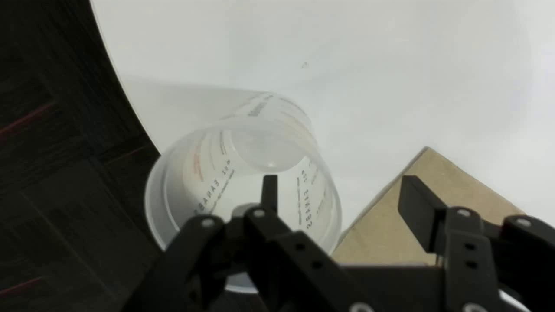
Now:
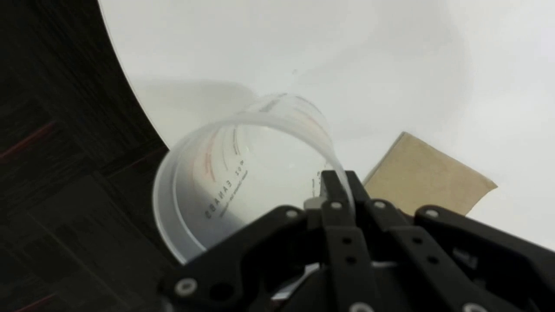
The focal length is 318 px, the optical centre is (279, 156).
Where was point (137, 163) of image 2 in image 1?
[135, 152]
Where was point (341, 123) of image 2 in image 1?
[354, 130]
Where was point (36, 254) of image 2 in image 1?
[26, 235]
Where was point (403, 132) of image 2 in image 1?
[426, 147]
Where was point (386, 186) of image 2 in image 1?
hidden
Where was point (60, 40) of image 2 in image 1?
[67, 19]
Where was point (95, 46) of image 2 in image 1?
hidden
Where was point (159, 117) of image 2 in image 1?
[144, 105]
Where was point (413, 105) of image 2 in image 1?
[443, 117]
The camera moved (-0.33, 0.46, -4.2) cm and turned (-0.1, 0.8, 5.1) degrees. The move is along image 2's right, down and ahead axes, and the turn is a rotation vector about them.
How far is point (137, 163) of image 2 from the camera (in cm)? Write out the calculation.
Match in image 1: (135, 152)
Lens distortion: small
Corrected for the turn = (135, 152) rotated by (0.1, -0.8, -5.1) degrees = (130, 165)
Disparity in x = 130 − 137 = -7 px, too small to triangulate
Depth by eye ≈ 115.2 cm
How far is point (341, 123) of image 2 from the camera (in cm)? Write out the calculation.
Match in image 1: (354, 130)
Lens distortion: small
Corrected for the turn = (354, 130) rotated by (0.1, -0.8, -5.1) degrees = (347, 123)
Disparity in x = 347 − 341 = 6 px, too small to triangulate
Depth by eye ≈ 28.3 cm
